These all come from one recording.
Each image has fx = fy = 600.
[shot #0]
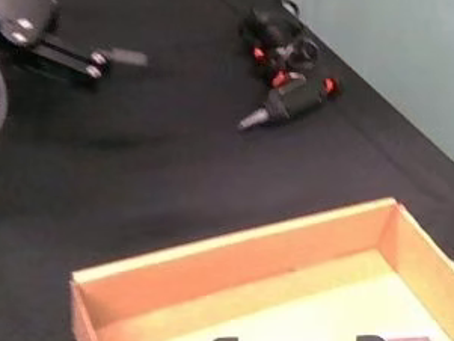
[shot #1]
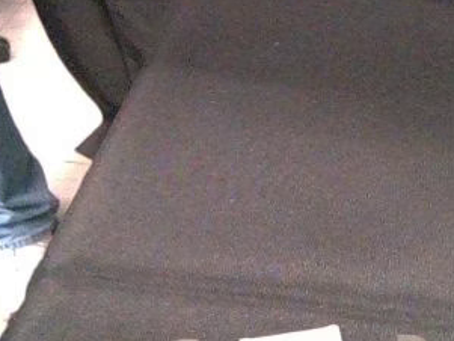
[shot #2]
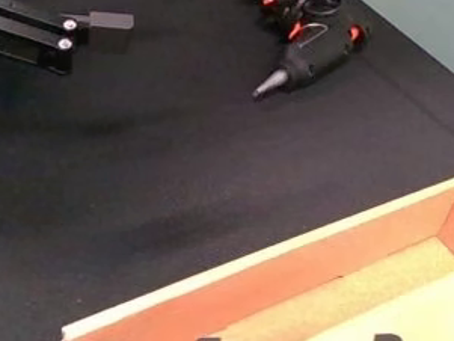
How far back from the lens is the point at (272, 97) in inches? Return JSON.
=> {"value_in": 15.3}
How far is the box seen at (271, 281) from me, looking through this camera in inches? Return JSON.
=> {"value_in": 10.1}
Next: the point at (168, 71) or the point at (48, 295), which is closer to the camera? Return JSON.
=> {"value": "point at (48, 295)"}
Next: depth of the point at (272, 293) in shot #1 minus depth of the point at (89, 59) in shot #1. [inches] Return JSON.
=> {"value_in": -40.9}
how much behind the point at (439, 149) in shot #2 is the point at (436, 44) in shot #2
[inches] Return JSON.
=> {"value_in": 17.1}
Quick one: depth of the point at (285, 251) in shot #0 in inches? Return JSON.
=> {"value_in": 13.7}
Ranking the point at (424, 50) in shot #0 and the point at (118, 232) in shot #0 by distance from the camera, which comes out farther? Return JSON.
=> {"value": "point at (424, 50) in shot #0"}
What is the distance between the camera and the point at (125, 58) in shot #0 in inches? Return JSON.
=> {"value_in": 13.3}
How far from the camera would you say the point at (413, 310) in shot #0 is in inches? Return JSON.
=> {"value_in": 14.1}
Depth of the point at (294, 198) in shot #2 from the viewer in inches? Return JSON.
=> {"value_in": 12.8}
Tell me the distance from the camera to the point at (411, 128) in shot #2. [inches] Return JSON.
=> {"value_in": 15.1}
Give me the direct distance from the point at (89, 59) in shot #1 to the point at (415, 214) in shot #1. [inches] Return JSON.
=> {"value_in": 43.8}
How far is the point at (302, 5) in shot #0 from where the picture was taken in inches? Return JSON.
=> {"value_in": 44.5}
